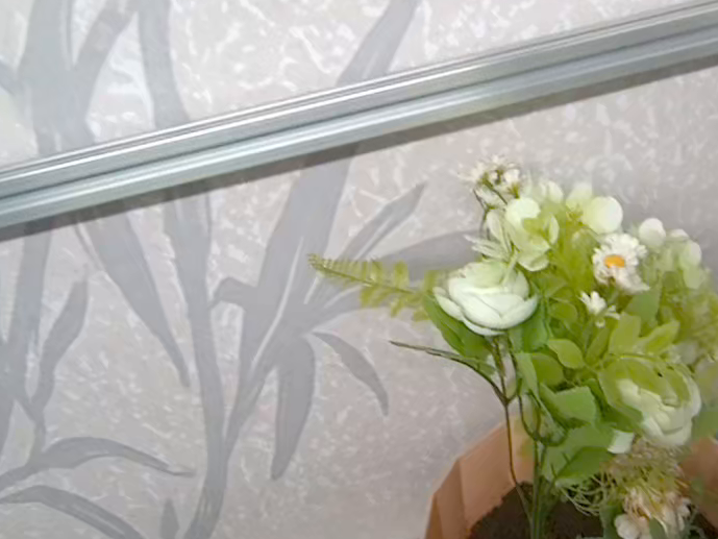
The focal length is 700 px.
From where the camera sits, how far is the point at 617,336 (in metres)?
0.331

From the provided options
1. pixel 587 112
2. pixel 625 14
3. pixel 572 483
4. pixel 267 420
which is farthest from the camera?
pixel 267 420

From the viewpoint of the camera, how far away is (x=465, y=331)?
1.300 ft

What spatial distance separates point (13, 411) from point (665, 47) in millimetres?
559

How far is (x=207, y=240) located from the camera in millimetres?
546

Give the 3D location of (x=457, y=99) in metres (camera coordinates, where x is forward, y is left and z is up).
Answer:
(0.478, -0.070, 0.108)

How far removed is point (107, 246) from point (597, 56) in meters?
0.371

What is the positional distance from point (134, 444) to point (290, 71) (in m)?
0.326

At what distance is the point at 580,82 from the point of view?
46.2 cm

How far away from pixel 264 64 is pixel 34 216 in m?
0.177

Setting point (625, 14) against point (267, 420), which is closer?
point (625, 14)

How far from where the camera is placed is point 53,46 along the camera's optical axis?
0.485 meters

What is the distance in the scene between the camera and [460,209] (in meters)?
0.536

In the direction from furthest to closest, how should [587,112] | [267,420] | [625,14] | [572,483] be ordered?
[267,420] → [587,112] → [625,14] → [572,483]

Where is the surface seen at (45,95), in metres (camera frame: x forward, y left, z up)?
(0.498, 0.198, 0.105)

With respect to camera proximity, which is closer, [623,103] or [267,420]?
[623,103]

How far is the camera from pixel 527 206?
38.0cm

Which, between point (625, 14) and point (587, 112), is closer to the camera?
point (625, 14)

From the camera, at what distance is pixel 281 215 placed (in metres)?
0.538

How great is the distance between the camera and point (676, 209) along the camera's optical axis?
20.92 inches

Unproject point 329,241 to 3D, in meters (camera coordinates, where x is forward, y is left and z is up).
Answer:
(0.547, 0.018, 0.020)

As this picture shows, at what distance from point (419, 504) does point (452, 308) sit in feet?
1.081
